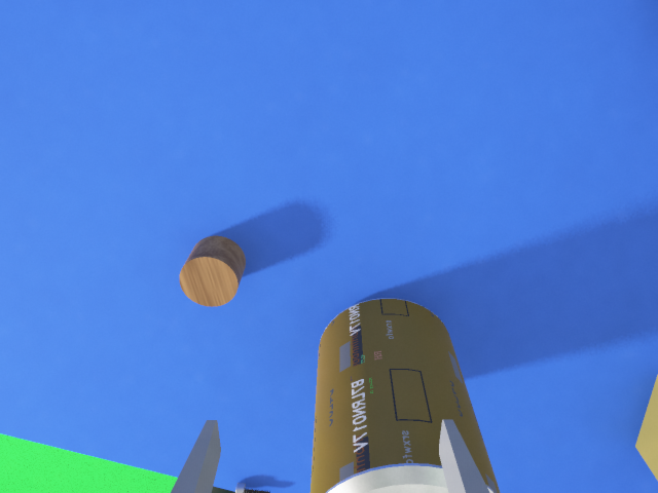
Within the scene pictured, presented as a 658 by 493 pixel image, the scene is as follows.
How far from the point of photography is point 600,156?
0.222 meters

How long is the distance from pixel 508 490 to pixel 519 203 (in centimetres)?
21.2

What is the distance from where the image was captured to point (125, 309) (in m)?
0.266

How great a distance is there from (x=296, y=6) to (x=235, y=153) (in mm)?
68

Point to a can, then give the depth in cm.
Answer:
(389, 402), 19.0 cm

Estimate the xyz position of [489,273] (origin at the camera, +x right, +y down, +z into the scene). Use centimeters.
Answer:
(8.3, 1.4, 25.1)

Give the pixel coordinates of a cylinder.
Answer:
[213, 271]

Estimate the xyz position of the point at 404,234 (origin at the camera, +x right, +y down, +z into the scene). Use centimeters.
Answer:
(3.8, -0.6, 24.2)

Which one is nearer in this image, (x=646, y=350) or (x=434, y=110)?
(x=434, y=110)

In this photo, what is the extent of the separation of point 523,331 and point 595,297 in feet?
0.133

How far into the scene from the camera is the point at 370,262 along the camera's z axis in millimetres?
249

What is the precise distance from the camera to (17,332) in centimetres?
27.5

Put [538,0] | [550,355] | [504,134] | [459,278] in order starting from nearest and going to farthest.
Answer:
1. [538,0]
2. [504,134]
3. [459,278]
4. [550,355]

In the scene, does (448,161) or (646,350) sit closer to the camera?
(448,161)

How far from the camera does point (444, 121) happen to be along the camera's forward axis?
21.6 centimetres

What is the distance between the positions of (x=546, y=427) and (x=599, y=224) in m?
0.139

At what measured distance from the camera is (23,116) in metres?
0.218

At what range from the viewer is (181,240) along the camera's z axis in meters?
0.246

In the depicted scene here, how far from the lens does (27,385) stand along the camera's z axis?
29.4cm
